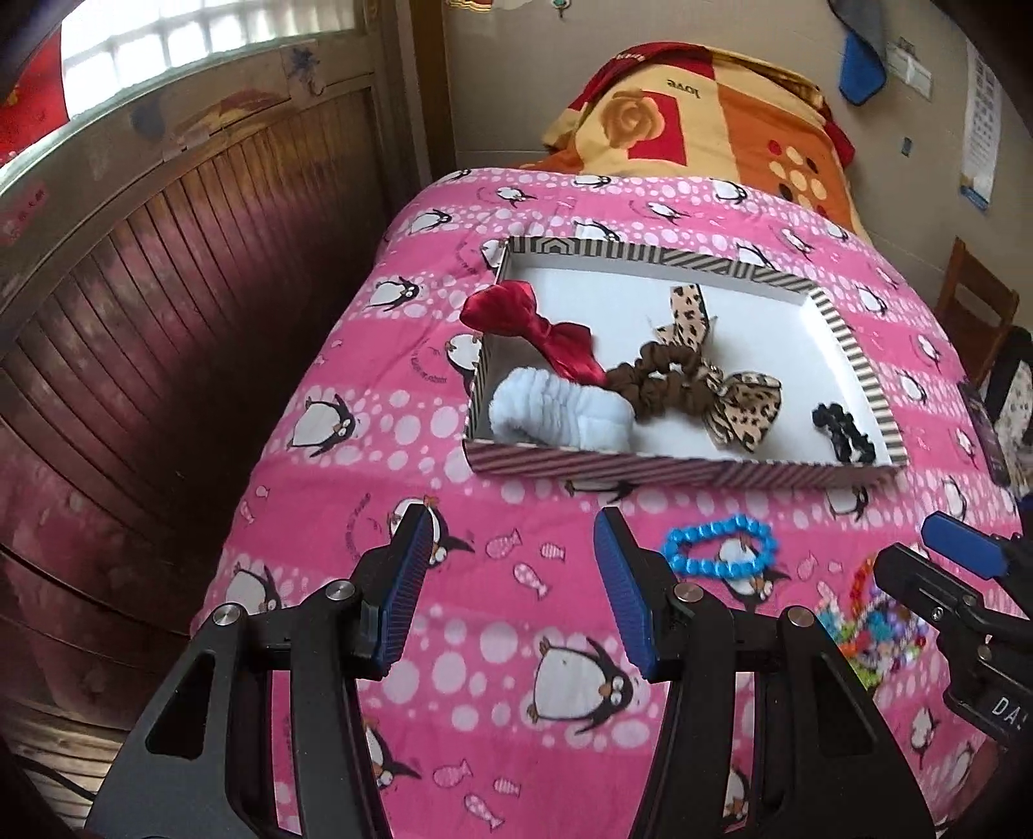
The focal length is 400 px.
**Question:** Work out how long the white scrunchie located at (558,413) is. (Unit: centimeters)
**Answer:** about 8.3 cm

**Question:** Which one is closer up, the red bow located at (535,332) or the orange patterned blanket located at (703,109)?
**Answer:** the red bow

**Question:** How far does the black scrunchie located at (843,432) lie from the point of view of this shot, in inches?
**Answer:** about 8.6 in

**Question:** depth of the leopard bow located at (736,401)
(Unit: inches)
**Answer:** about 9.1 in

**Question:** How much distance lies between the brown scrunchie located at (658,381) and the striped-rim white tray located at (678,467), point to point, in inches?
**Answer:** about 2.7 in

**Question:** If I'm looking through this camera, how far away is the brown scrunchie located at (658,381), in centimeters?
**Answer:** about 25.1 cm

